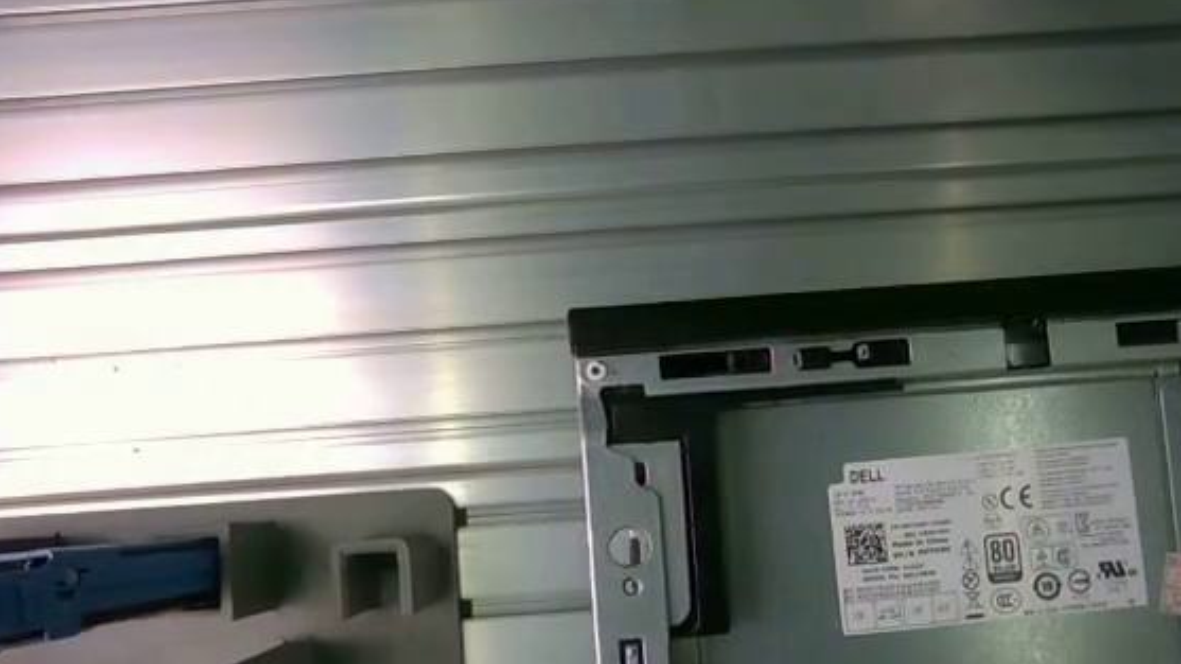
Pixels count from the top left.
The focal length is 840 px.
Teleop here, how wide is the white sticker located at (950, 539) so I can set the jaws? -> ~1.6 inches
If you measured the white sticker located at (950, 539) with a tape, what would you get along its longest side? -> ~3.0 inches
